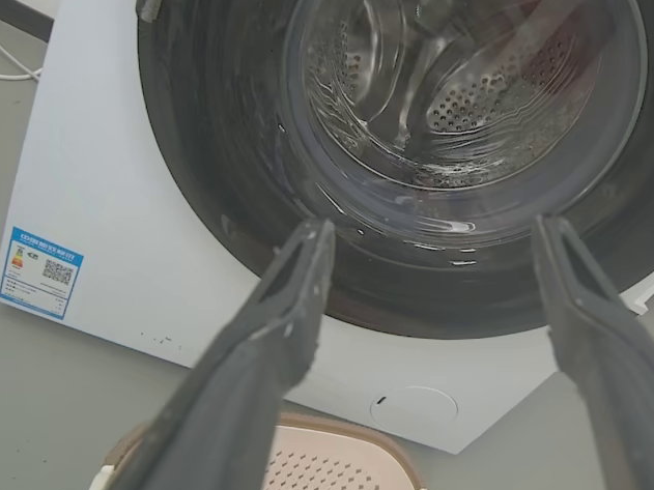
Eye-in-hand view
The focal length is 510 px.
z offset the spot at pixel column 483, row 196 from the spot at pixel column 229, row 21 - 138 mm
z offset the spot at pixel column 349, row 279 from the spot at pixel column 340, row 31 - 70 mm
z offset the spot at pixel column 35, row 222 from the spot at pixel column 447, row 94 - 90 mm
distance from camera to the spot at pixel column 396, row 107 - 483 mm
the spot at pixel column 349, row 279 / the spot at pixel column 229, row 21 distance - 249 mm
